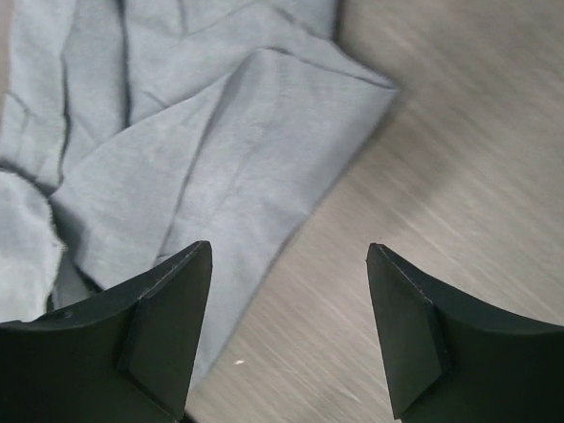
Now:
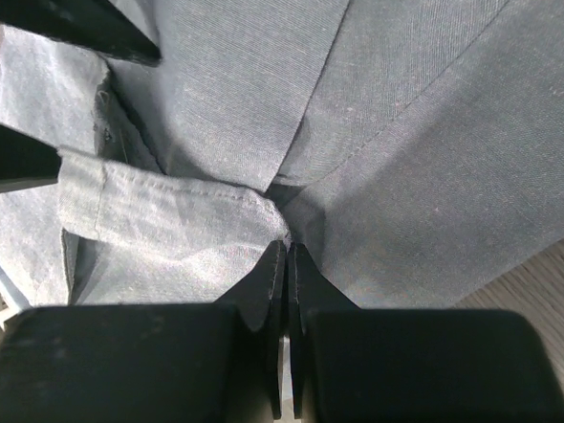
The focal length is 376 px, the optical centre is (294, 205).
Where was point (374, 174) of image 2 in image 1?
[238, 167]
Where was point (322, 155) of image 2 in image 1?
[212, 160]
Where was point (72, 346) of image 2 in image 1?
on the gripper
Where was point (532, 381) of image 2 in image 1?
on the gripper
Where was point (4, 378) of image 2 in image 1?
on the gripper
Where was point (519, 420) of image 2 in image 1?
on the gripper
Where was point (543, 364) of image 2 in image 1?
on the gripper
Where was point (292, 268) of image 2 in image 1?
on the gripper
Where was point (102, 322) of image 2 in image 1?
on the gripper
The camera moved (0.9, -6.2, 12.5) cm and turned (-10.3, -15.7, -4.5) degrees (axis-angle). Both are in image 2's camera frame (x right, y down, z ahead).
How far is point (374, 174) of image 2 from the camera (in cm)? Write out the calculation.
In image 1: (238, 167)
Lens distortion: small
Corrected for the turn = (238, 167) rotated by (10.3, 15.7, 4.5) degrees = (348, 96)
Disparity in y = 96 - 174 = -78 px
Pixels from centre = 96 - 205 = -109 px
Depth = (focal length * move down - pixels from centre * move ahead) / disparity = (376 * (-6.2) - (-109) * 12.5) / (-78) = (-2331.2 - (-1362.5)) / (-78) = -968.7 / (-78) = 12.4 cm
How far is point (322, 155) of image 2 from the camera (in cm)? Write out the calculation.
In image 1: (212, 160)
Lens distortion: small
Corrected for the turn = (212, 160) rotated by (10.3, 15.7, 4.5) degrees = (322, 88)
Disparity in y = 88 - 155 = -67 px
Pixels from centre = 88 - 205 = -117 px
Depth = (focal length * move down - pixels from centre * move ahead) / disparity = (376 * (-6.2) - (-117) * 12.5) / (-67) = (-2331.2 - (-1462.5)) / (-67) = -868.7 / (-67) = 13.0 cm
